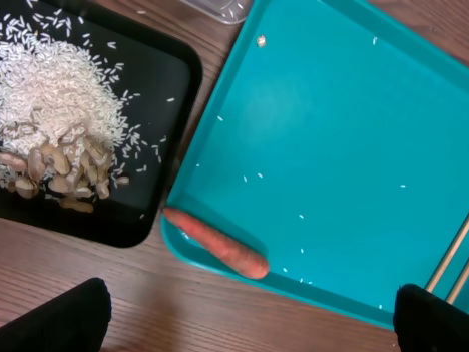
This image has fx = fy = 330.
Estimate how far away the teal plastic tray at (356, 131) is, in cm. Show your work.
True span ≈ 30.2 cm
Edges: (309, 302), (425, 41)
Apparent span = √((425 - 309)² + (302 - 41)²) = 286 px
Distance from the camera = focal length · true span / apparent span = 330 · 30.2 / 286 = 34.8 cm
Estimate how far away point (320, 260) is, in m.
0.373
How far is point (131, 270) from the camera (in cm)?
33.7
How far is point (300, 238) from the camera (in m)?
0.361
